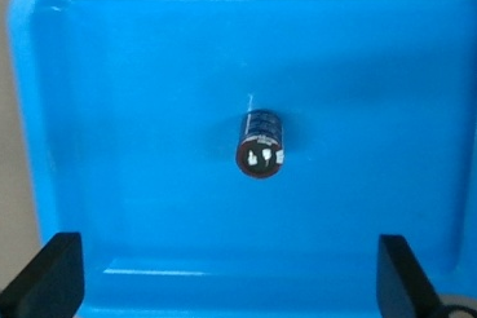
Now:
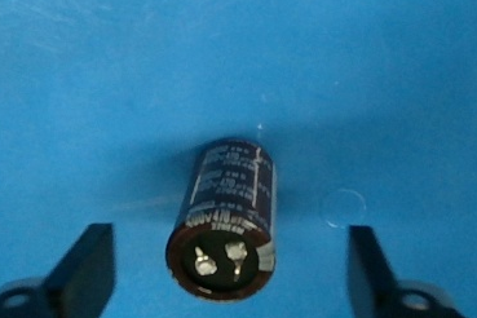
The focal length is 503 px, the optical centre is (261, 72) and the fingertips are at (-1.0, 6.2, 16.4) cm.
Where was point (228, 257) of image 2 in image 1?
[263, 156]
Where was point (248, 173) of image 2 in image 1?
[271, 123]
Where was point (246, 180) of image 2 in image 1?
[270, 125]
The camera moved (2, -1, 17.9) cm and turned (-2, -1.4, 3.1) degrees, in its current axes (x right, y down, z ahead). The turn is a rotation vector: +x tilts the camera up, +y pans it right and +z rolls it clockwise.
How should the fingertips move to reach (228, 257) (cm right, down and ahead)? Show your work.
Same point in image 1: (263, 156)
Lens distortion: small
Corrected for the turn = (263, 156) rotated by (2, 1.4, -3.1) degrees = (279, 138)
Disparity in y = 138 - 257 = -119 px
Pixels from centre = 138 - 72 = 66 px
Depth = (focal length * move down - pixels from centre * move ahead) / disparity = (503 * (-1) - 66 * 17.9) / (-119) = (-503 - 1181.4) / (-119) = -1684.4 / (-119) = 14.2 cm
Right of the camera = (x - centre x) * depth / focal length = (228 - 261) * 14.2 / 503 = -0.9 cm
Down from the camera = (y - centre y) * depth / focal length = (257 - 72) * 14.2 / 503 = 5.2 cm
From the fingertips = (right, down, depth) - fingertips = (-0.9, 5.2, 14.2) - (-1.0, 6.2, 16.4) = (0.1, -1.0, -2.2) cm
If I closed now, would that point be between the fingertips? maybe
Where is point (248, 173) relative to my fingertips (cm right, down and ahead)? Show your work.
Same point in image 1: (271, 123)
Lens distortion: small
Corrected for the turn = (271, 123) rotated by (2, 1.4, -3.1) degrees = (286, 104)
Disparity in y = 104 - 173 = -69 px
Pixels from centre = 104 - 72 = 32 px
Depth = (focal length * move down - pixels from centre * move ahead) / disparity = (503 * (-1) - 32 * 17.9) / (-69) = (-503 - 572.8) / (-69) = -1075.8 / (-69) = 15.6 cm
Right of the camera = (x - centre x) * depth / focal length = (248 - 261) * 15.6 / 503 = -0.4 cm
Down from the camera = (y - centre y) * depth / focal length = (173 - 72) * 15.6 / 503 = 3.1 cm
From the fingertips = (right, down, depth) - fingertips = (-0.4, 3.1, 15.6) - (-1.0, 6.2, 16.4) = (0.6, -3.1, -0.8) cm
If I closed now, would that point be between the fingertips? no
